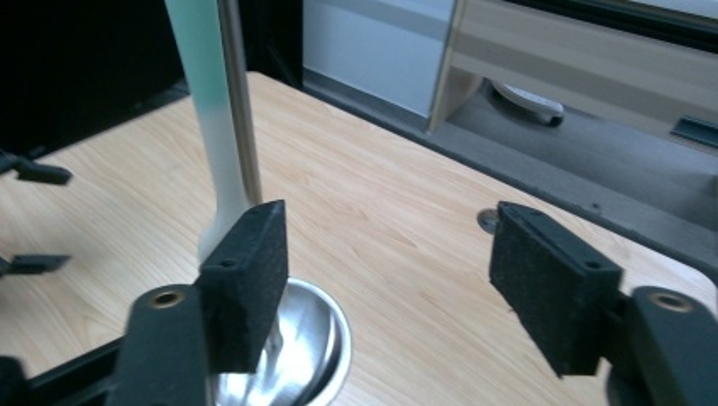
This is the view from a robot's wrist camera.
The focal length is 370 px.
Please tell me the depth of pixel column 408, row 39 as seen from the camera. Round it.
Roughly 1.5m
In this image, is the pole @ column 239, row 102 over 0.36m away from the camera? Yes or no?
No
Which of the two, pixel column 99, row 38 or pixel column 491, row 222, is further from the camera?
Pixel column 99, row 38
What's the length of the vector from the pole @ column 239, row 102 to pixel column 410, row 159? Round it.
Roughly 0.4m
depth from camera for pixel column 630, row 153
Round it.
Roughly 1.7m
Give me the depth of pixel column 466, row 151. Round it.
Roughly 1.6m
